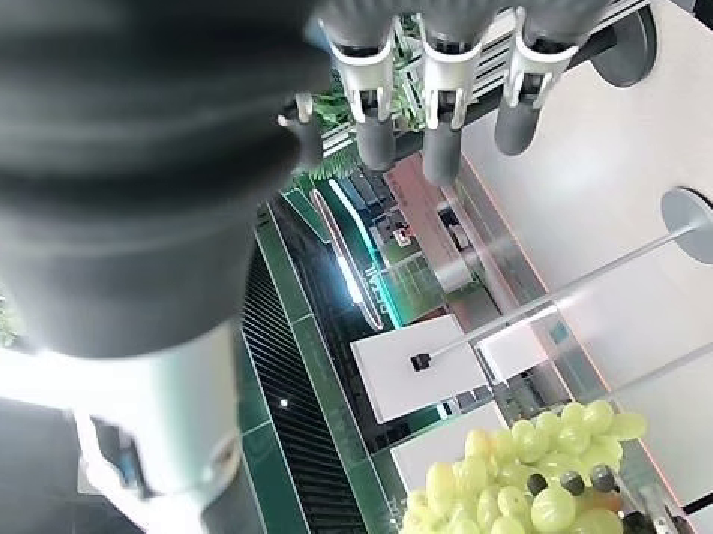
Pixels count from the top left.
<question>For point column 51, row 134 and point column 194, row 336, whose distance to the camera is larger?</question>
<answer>point column 194, row 336</answer>
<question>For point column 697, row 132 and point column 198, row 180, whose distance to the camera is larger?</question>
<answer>point column 697, row 132</answer>
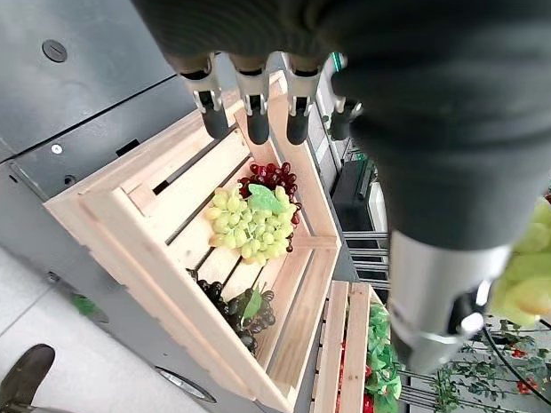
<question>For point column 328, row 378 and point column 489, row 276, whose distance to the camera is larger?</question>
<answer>point column 328, row 378</answer>
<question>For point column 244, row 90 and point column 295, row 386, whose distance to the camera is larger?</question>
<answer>point column 295, row 386</answer>
